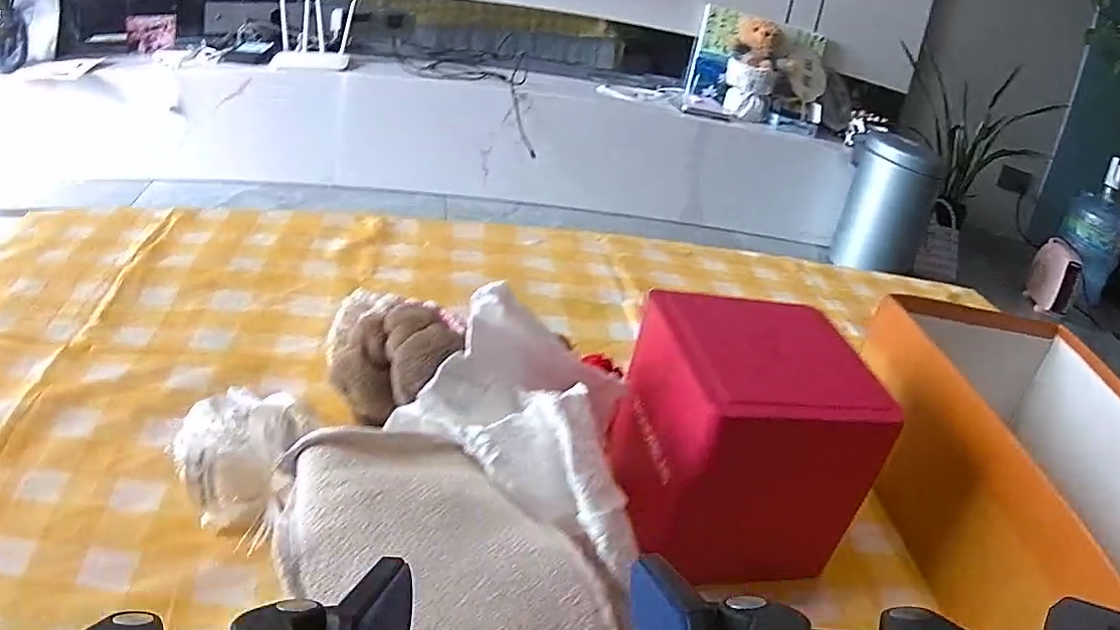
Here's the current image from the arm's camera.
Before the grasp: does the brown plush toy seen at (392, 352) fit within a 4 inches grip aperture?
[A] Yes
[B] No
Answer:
[A]
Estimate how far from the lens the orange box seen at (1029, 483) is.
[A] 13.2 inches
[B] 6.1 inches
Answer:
[A]
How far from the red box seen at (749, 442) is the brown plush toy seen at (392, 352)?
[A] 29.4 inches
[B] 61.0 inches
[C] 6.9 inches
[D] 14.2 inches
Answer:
[C]
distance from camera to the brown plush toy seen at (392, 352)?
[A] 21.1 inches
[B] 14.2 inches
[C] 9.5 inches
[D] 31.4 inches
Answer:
[B]
